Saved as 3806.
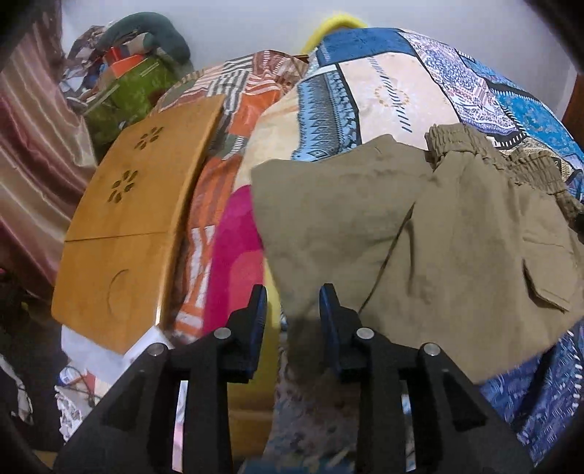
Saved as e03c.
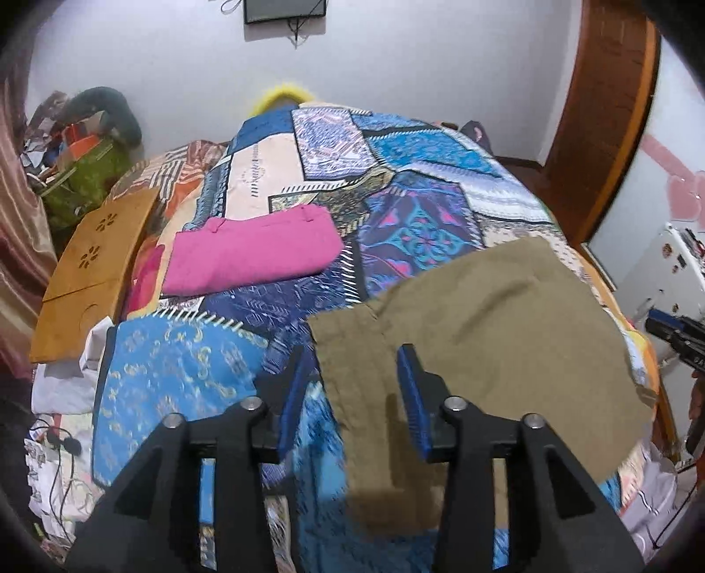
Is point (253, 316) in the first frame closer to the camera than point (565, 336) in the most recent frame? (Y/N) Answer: Y
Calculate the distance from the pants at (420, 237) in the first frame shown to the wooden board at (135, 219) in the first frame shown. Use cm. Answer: 34.2
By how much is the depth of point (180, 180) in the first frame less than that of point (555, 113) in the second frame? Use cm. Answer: 116.2
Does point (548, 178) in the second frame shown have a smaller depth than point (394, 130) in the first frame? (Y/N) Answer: N
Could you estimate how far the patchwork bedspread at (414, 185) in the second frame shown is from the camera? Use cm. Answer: 40.0
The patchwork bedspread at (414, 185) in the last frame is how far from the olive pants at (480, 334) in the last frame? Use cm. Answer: 27.9
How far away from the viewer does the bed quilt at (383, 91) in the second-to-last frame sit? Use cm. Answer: 26.3
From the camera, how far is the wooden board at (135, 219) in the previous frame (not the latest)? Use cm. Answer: 26.8
